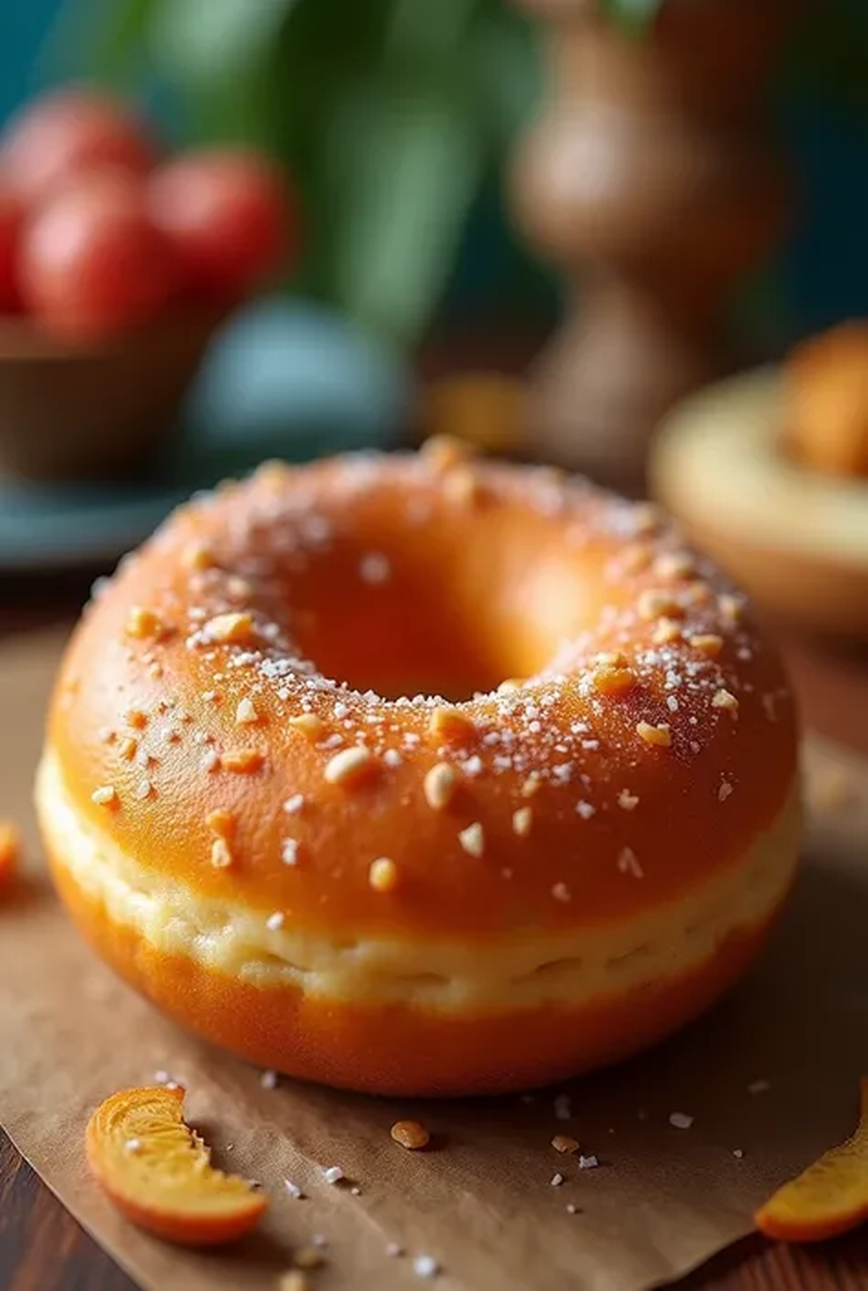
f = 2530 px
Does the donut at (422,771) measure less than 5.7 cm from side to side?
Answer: Nope
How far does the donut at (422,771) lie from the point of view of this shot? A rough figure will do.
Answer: From the lens, the donut at (422,771) is about 31 cm away.
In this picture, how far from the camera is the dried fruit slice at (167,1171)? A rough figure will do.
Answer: The camera depth at the dried fruit slice at (167,1171) is 30 cm.
